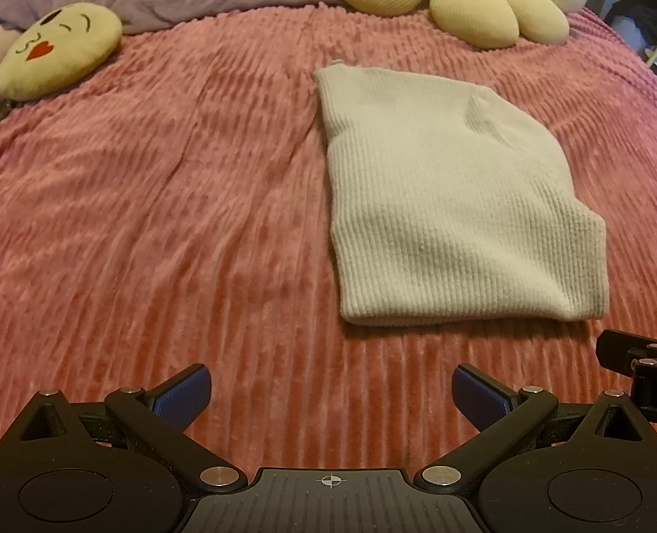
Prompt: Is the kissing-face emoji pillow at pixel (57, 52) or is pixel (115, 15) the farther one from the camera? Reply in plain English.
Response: Of the kissing-face emoji pillow at pixel (57, 52) and pixel (115, 15), the one farther from the camera is pixel (115, 15).

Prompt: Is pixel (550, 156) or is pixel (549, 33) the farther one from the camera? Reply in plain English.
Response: Of pixel (550, 156) and pixel (549, 33), the one farther from the camera is pixel (549, 33).

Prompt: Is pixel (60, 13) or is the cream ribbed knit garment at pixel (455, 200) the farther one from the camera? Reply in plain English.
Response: Of pixel (60, 13) and the cream ribbed knit garment at pixel (455, 200), the one farther from the camera is pixel (60, 13).

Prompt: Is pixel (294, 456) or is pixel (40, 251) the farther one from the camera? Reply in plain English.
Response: Of pixel (294, 456) and pixel (40, 251), the one farther from the camera is pixel (40, 251).

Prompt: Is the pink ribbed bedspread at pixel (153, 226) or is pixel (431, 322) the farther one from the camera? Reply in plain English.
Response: Of the pink ribbed bedspread at pixel (153, 226) and pixel (431, 322), the one farther from the camera is the pink ribbed bedspread at pixel (153, 226).

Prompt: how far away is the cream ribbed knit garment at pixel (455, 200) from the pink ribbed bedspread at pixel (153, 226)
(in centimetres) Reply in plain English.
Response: The straight-line distance between the pink ribbed bedspread at pixel (153, 226) and the cream ribbed knit garment at pixel (455, 200) is 23.8 centimeters.

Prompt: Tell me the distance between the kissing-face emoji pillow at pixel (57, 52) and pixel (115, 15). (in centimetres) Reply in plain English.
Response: In the real scene, the kissing-face emoji pillow at pixel (57, 52) and pixel (115, 15) are separated by 14.6 centimeters, point to point.

